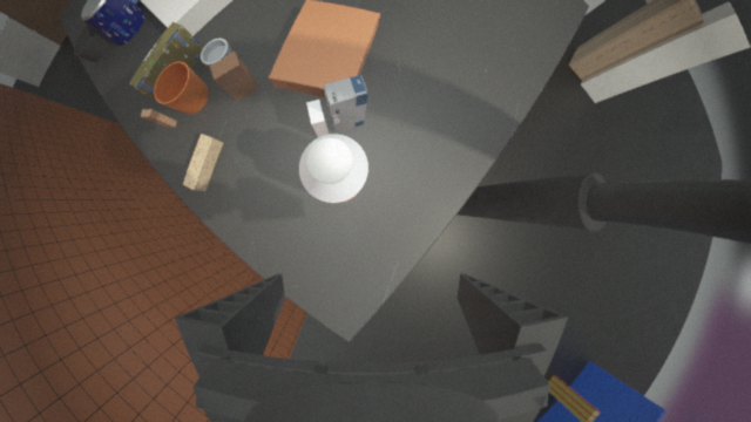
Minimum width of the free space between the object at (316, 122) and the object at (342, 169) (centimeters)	2.1 cm
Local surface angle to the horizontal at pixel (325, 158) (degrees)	0°
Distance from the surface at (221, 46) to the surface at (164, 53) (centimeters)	8.2 cm
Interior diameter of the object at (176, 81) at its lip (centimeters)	5.1 cm
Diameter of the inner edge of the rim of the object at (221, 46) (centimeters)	3.5 cm
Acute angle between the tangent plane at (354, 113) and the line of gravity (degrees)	0°
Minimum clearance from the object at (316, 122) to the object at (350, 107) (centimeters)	0.6 cm
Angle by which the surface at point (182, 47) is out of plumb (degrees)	0°
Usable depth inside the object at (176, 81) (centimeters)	5.1 cm
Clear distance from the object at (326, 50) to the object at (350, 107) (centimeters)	1.0 cm
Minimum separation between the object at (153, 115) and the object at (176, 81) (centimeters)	1.2 cm
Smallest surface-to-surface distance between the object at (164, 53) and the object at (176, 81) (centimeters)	1.1 cm
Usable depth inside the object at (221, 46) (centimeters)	1.5 cm
